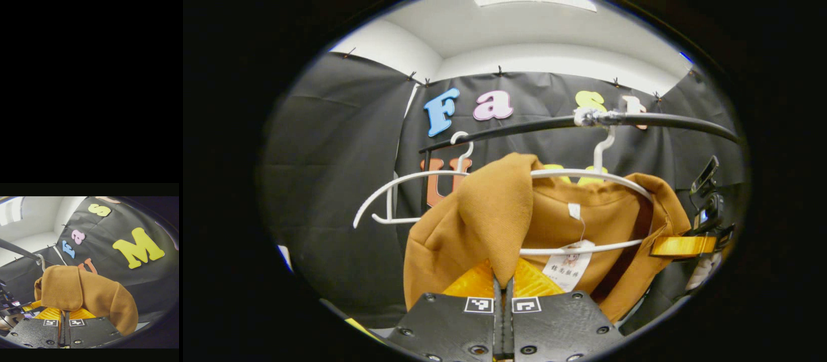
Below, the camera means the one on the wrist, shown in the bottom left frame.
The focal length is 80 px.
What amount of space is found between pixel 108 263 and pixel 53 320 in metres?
0.67

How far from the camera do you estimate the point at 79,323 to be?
6.1 cm

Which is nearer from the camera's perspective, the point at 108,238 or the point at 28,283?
the point at 108,238

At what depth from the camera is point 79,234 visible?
0.71 metres

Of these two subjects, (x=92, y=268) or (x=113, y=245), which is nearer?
(x=113, y=245)

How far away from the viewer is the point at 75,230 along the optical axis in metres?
0.71

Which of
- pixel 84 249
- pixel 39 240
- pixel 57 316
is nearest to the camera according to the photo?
pixel 57 316

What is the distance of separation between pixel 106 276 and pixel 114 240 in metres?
0.40

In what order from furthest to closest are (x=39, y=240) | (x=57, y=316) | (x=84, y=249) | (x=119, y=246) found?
(x=39, y=240) > (x=84, y=249) > (x=119, y=246) > (x=57, y=316)

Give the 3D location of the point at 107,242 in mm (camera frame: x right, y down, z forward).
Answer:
(181, -280, 571)

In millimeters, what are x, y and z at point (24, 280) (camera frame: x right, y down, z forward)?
(-983, 118, 827)

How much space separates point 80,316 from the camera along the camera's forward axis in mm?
83

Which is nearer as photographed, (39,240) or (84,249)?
(84,249)

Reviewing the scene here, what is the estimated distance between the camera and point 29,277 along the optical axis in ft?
2.93

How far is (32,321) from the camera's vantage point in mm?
45

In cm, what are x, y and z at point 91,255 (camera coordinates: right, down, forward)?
(3.4, -19.9, 77.0)

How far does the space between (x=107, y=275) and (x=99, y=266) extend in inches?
5.04

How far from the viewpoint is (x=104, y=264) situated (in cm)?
71.1

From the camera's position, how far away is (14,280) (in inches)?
27.89

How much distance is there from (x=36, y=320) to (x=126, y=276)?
2.169 ft

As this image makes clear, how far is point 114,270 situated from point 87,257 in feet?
1.13

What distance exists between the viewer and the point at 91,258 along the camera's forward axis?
793mm

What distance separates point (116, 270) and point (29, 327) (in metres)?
0.68
